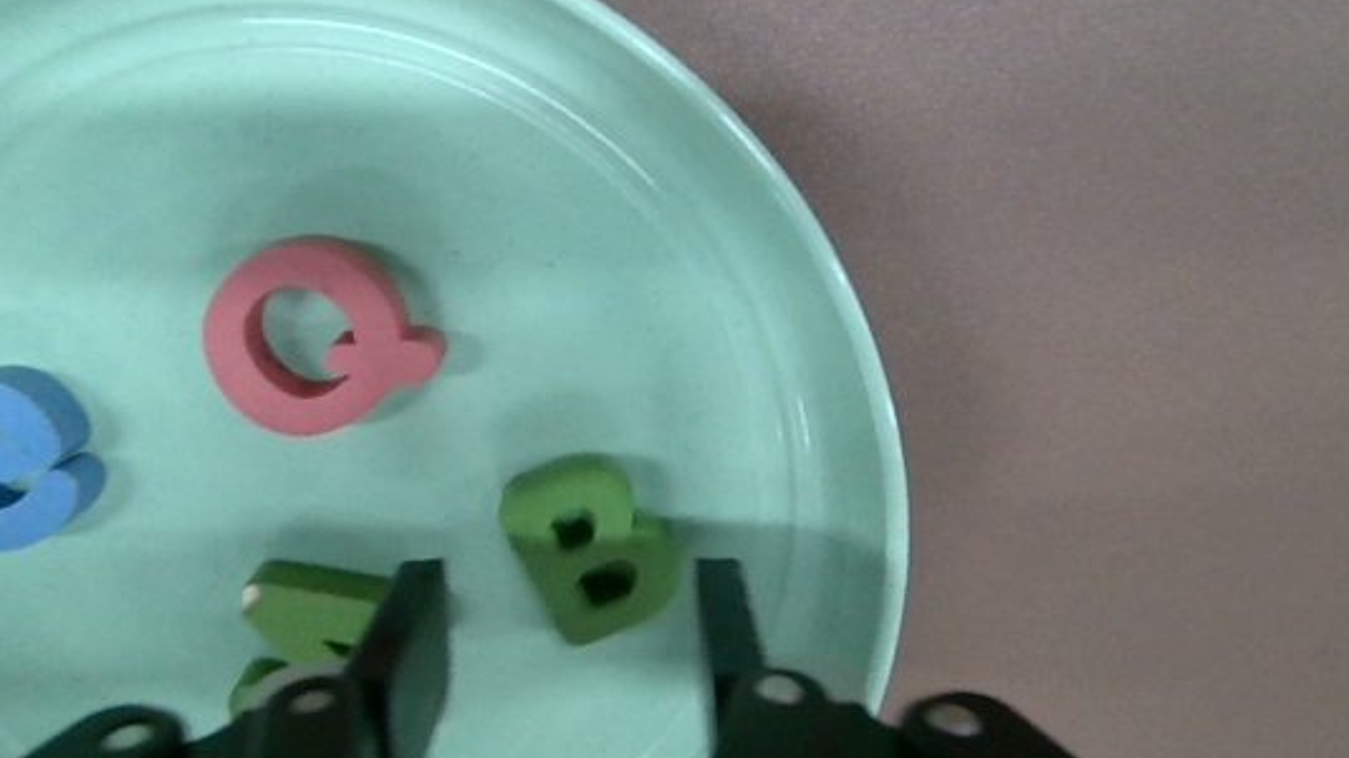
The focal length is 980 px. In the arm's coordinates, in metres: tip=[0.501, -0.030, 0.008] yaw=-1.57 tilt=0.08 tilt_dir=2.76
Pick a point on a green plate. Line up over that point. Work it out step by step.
Green plate: at (107, 97)
Where the gripper would land: (568, 607)
Offset right in the picture ≈ -0.073 m
Offset up in the picture ≈ 0.086 m
Picture right, in the arm's axes = (cos(yaw), sin(yaw)) = (cos(-1.57), sin(-1.57)) = (0.001, -1.000)
Picture up, in the arm's axes = (-sin(yaw), cos(yaw)) = (1.000, 0.001)
Move = offset right × picture right + offset up × picture up = -0.073 × (0.001, -1.000) + 0.086 × (1.000, 0.001) = (0.086, 0.073) m
Goal = tip + move = (0.501, -0.030) + (0.086, 0.073) = (0.587, 0.043) m
Distance to move = √(0.086² + 0.073²) = 0.113 m
Lined up already (within 0.02 m)? 0.113 ≥ 0.02, so no
